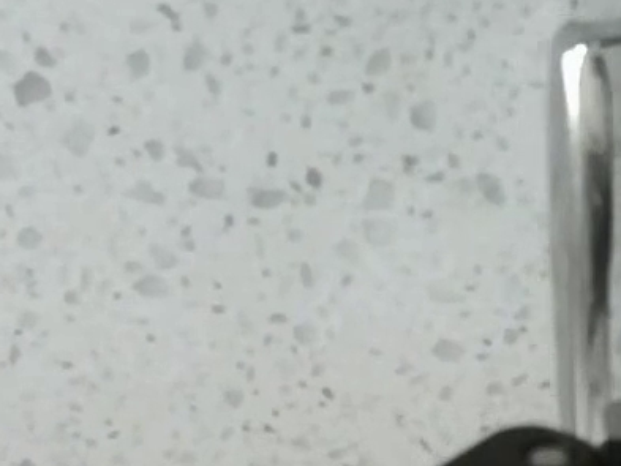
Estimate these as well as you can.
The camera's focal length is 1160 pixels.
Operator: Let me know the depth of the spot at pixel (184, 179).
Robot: ~17.6 cm
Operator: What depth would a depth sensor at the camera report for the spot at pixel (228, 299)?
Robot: ~18.4 cm
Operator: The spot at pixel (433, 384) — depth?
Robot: ~18.6 cm
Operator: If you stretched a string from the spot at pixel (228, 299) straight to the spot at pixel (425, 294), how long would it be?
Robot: ~3.0 cm
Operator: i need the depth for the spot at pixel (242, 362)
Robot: ~18.8 cm
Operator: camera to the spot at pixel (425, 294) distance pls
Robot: ~18.0 cm
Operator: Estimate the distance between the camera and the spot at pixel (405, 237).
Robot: ~17.6 cm
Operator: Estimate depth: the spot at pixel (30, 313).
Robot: ~18.8 cm
